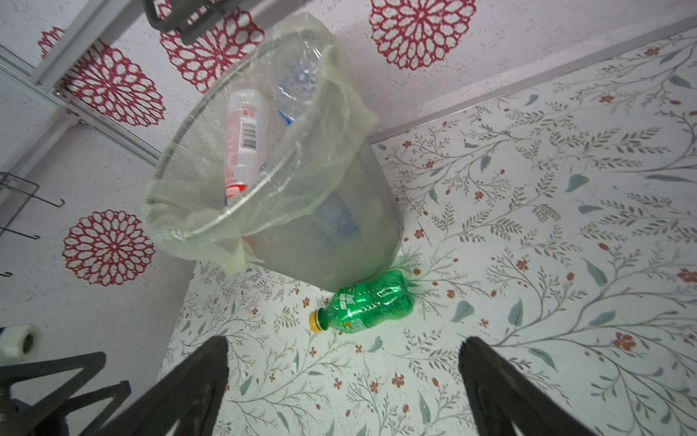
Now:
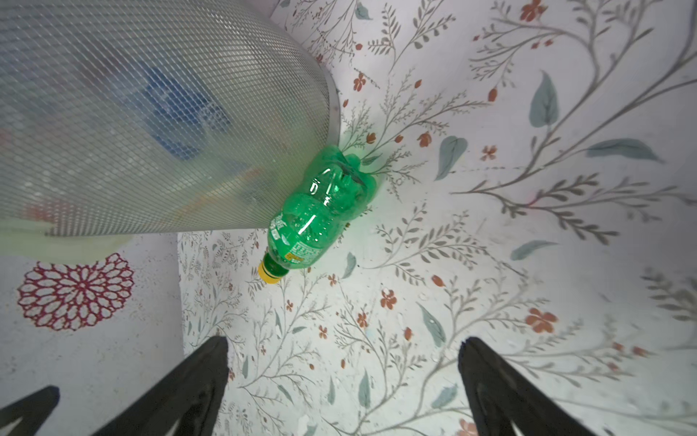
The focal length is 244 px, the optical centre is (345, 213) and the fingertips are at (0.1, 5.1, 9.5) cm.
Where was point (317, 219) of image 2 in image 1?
[374, 309]
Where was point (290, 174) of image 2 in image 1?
[361, 267]
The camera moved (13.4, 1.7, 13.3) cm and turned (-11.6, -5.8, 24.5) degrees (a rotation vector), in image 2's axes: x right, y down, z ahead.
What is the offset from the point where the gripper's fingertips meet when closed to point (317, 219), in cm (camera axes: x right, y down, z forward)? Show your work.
In image 1: (374, 309)
Lens distortion: small
Without the rotation = (374, 309) rotated by (11.6, 5.8, -24.5) degrees = (423, 234)
Parallax in x = 423 - 317 = 106 px
Pixels from centre = 423 - 345 = 78 px
Depth = (focal length × move right - pixels from centre × move ahead) / parallax = (244 × 13.4 - 78 × 13.3) / 106 = (3269.6 - 1037.4) / 106 = 2232.2 / 106 = 21.1 cm
Right of the camera = (x - centre x) × depth / focal length = (317 - 345) × 21.1 / 244 = -2.4 cm
Down from the camera = (y - centre y) × depth / focal length = (219 - 213) × 21.1 / 244 = 0.5 cm
From the fingertips = (right, down, depth) - fingertips = (-2.4, 0.5, 21.1) - (0.1, 5.1, 9.5) = (-2.5, -4.6, 11.6) cm
Between the fingers? no
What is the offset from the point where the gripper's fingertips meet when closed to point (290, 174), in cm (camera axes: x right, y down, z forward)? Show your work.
In image 1: (361, 267)
Lens distortion: small
Without the rotation = (361, 267) rotated by (11.6, 5.8, -24.5) degrees = (395, 202)
Parallax in x = 395 - 290 = 105 px
Pixels from centre = 395 - 345 = 50 px
Depth = (focal length × move right - pixels from centre × move ahead) / parallax = (244 × 13.4 - 50 × 13.3) / 105 = (3269.6 - 665) / 105 = 2604.6 / 105 = 24.8 cm
Right of the camera ≈ -5.6 cm
Down from the camera ≈ -3.7 cm
From the fingertips = (right, down, depth) - fingertips = (-5.6, -3.7, 24.8) - (0.1, 5.1, 9.5) = (-5.7, -8.8, 15.3) cm
Between the fingers? no
